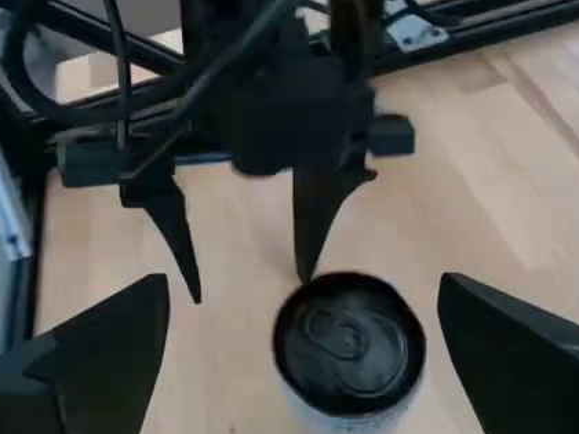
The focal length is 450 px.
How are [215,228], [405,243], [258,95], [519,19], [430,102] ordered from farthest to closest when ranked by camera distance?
[519,19] → [430,102] → [215,228] → [405,243] → [258,95]

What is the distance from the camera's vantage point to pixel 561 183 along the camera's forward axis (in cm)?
37.5

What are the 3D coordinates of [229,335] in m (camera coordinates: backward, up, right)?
(-0.332, -0.088, -0.045)

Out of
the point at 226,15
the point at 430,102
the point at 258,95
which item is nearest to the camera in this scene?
the point at 258,95

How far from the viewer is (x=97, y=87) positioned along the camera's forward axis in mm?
509

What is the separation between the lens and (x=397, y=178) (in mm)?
399

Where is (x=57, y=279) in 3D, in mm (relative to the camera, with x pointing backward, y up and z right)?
(-381, -54, -204)

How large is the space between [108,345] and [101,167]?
13.8cm

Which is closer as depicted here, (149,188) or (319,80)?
(319,80)

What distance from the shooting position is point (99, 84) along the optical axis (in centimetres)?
51.2

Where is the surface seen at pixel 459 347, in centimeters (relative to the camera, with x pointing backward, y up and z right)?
(-9.9, -2.9, 3.7)

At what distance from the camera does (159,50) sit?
0.401 meters

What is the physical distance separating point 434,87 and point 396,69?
0.046 m

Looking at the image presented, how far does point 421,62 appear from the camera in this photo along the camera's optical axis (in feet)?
1.572

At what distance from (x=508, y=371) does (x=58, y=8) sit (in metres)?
0.388

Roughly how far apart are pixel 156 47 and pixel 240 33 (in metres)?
0.247

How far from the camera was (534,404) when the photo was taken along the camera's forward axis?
0.078 metres

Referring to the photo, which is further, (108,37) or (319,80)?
(108,37)

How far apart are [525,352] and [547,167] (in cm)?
35.9

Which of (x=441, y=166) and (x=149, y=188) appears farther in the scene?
(x=441, y=166)

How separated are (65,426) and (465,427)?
28.2cm

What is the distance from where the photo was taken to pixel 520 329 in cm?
8.1

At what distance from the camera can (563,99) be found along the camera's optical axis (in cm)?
42.9
